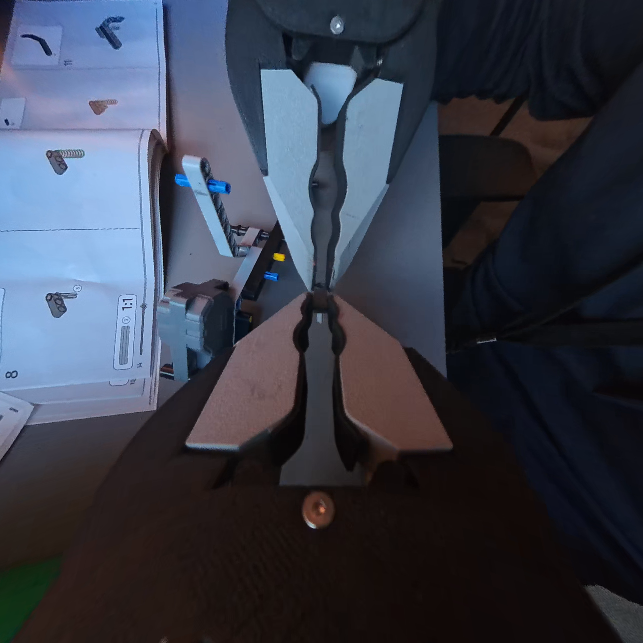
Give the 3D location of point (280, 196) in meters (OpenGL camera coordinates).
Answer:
(-0.020, 0.062, -0.134)

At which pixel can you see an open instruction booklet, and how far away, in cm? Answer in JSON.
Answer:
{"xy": [69, 243], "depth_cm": 16.9}

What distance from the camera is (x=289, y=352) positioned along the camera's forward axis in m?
0.09

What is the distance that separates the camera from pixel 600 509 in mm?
166

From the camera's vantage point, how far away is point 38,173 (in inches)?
6.63

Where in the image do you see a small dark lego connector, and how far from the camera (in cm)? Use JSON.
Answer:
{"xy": [320, 302], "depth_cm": 14.5}

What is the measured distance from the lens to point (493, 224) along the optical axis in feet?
3.90

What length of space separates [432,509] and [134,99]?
0.33 metres

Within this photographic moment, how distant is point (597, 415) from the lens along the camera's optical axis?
16.5 centimetres

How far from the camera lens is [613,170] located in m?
0.17

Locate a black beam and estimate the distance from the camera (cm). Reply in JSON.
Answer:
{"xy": [261, 271], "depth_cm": 16.4}

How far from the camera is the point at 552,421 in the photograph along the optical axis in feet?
0.61

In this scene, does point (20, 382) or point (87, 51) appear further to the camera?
point (87, 51)

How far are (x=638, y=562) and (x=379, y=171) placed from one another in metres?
0.27

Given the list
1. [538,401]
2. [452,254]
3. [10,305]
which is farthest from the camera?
[452,254]

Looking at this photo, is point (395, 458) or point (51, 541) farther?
point (51, 541)

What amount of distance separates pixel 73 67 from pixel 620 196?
424 millimetres

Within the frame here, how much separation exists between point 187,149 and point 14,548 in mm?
267

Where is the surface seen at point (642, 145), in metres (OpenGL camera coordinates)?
(0.192, 0.105, -0.161)

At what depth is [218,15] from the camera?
271 mm
